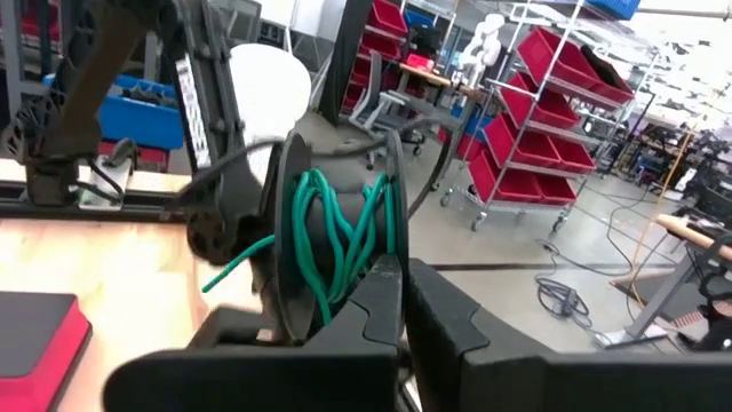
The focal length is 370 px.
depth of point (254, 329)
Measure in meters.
Looks like 0.195 meters.
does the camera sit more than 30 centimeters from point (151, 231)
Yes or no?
yes
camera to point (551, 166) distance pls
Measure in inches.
120.8 inches from the camera.
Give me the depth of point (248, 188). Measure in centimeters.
Roughly 33.4 centimeters.
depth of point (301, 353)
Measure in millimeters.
Looks like 35 millimeters.
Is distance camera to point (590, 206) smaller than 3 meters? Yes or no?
no
